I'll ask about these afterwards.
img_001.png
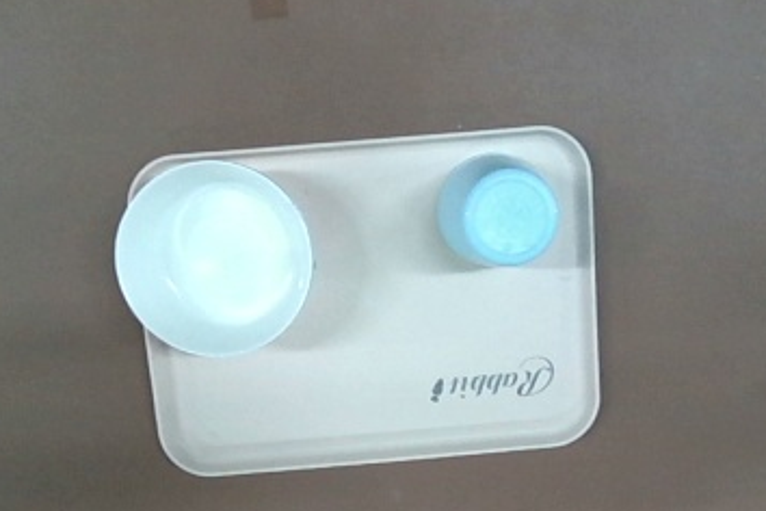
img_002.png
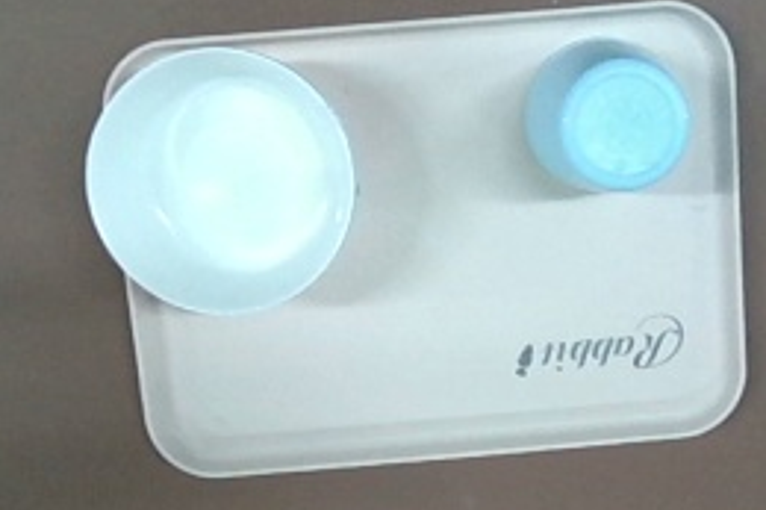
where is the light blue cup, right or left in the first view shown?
right
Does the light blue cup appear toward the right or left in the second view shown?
right
